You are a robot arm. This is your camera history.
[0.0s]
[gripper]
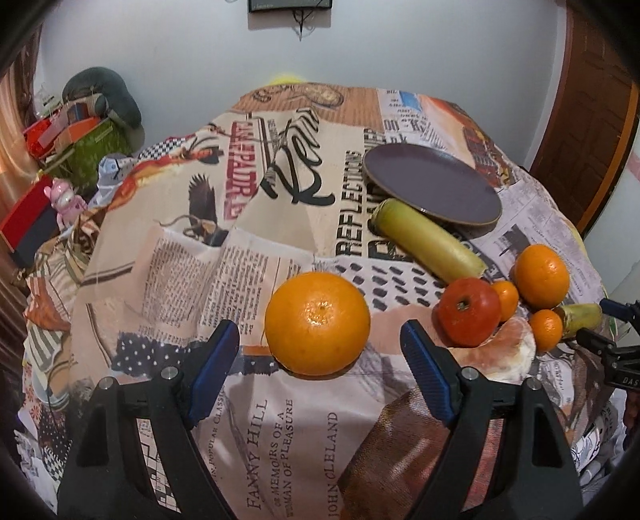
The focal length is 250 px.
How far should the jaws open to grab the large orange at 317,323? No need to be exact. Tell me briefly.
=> Best guess: 0.06 m.
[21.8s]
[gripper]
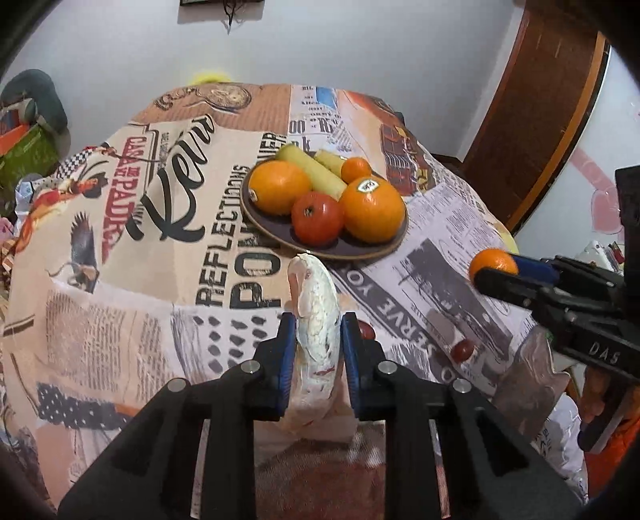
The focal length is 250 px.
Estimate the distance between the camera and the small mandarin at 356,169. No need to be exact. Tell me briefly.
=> I'd say 0.25 m.
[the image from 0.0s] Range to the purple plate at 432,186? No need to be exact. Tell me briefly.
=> It's roughly 0.29 m from the lens.
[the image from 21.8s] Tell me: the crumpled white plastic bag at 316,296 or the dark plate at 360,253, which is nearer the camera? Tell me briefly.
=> The crumpled white plastic bag is closest.
